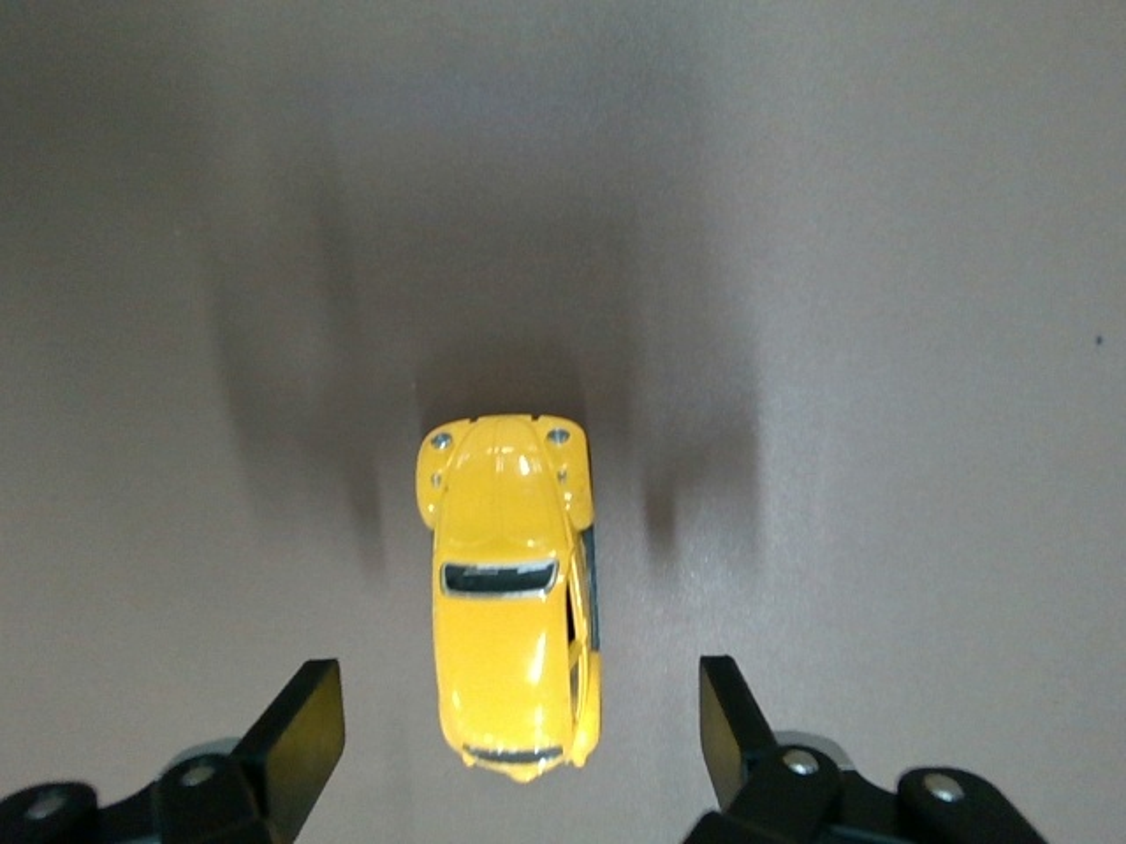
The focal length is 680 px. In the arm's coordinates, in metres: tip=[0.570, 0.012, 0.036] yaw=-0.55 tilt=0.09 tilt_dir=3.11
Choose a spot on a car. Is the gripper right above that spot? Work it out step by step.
Car: pixel (511, 600)
Spot straight below the gripper: (522, 672)
Offset right in the picture ≈ 0.000 m
Offset up in the picture ≈ 0.025 m
Picture right, in the arm's axes = (cos(yaw), sin(yaw)) = (cos(-0.55), sin(-0.55)) = (0.853, -0.523)
Picture up, in the arm's axes = (-sin(yaw), cos(yaw)) = (0.523, 0.853)
Move = offset right × picture right + offset up × picture up = 0.000 × (0.853, -0.523) + 0.025 × (0.523, 0.853) = (0.013, 0.021) m
Goal = tip + move = (0.570, 0.012) + (0.013, 0.021) = (0.583, 0.033) m
Length of the move = √(0.013² + 0.021²) = 0.025 m
Lined up (within 0.02 m)? 0.025 ≥ 0.02, so no
